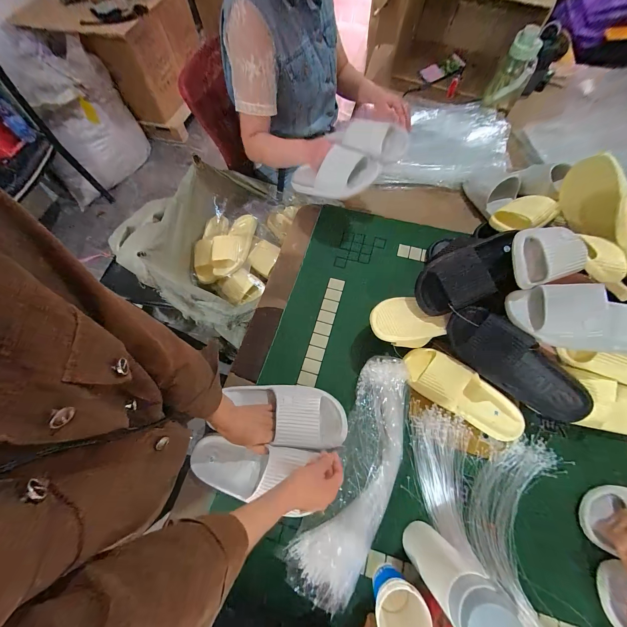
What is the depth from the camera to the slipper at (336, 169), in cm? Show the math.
Opposite edges: (291, 184), (381, 165)
Actual span across the view ≈ 23.6 cm
Span in the image = √((381 - 291)² + (184 - 165)²) = 92 px
Focal length ≈ 260 px
Depth = focal length · actual span / span in the image = 260 · 23.6 / 92 = 66.7 cm
